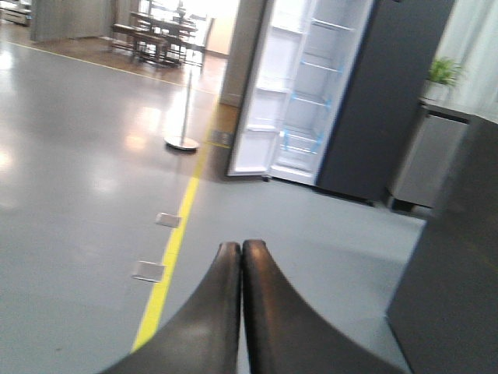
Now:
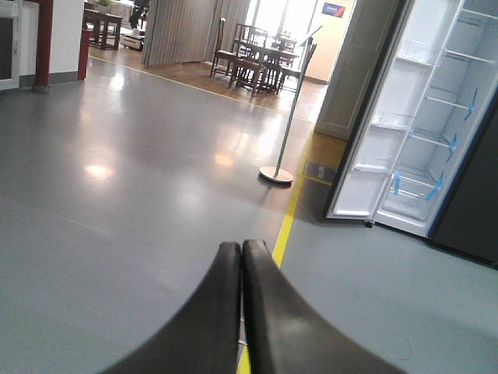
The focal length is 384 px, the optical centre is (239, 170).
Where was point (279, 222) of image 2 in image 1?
[187, 184]
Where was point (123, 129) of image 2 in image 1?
[17, 108]
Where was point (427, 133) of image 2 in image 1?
[309, 95]
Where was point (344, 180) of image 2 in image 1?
[239, 140]
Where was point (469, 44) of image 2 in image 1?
[335, 14]
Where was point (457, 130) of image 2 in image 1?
[331, 91]
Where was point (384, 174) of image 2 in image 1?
[273, 133]
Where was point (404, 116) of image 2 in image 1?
[284, 79]
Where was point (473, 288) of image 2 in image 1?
[348, 220]
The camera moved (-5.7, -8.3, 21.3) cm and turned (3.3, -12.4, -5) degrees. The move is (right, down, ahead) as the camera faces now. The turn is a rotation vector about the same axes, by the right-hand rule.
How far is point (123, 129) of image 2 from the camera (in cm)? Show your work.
Same point in image 1: (17, 108)
Lens distortion: small
Without the rotation = (17, 108) rotated by (-3.3, 12.4, 5) degrees = (123, 121)
Shift in y = 121 - 129 = -8 px, too small to triangulate
Depth by eye ≈ 317.4 cm
